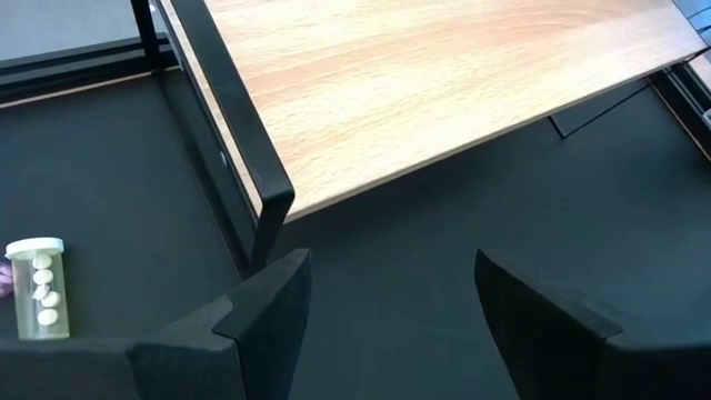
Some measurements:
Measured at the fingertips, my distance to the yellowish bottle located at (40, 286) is 23.3 centimeters.
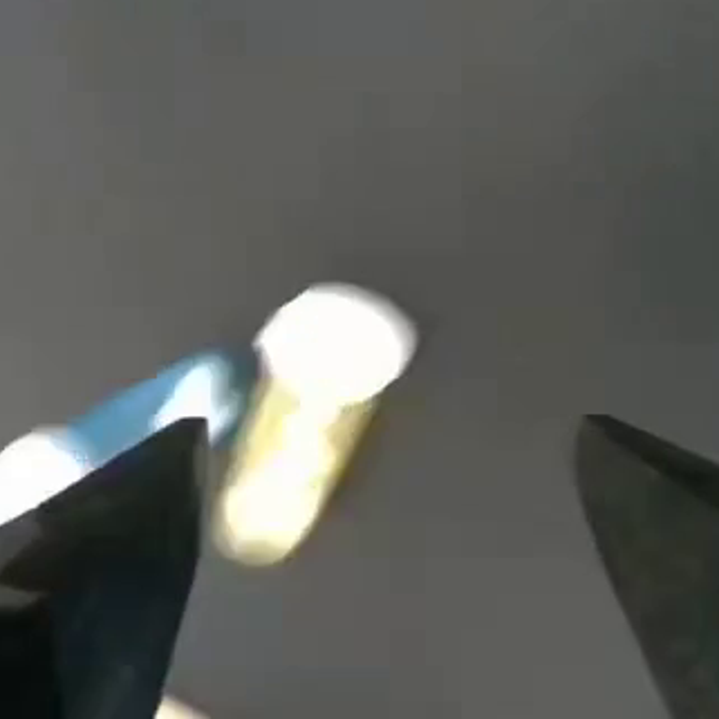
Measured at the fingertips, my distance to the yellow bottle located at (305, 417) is 4.9 centimeters.
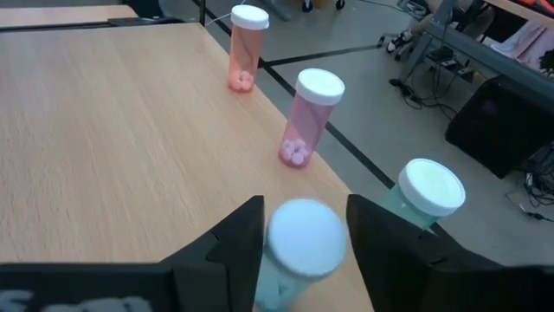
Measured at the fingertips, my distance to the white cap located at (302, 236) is 2.1 centimeters.
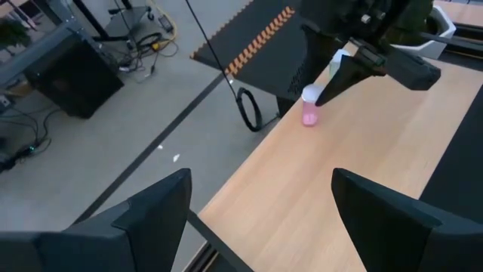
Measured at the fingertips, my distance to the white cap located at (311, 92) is 22.2 centimeters.
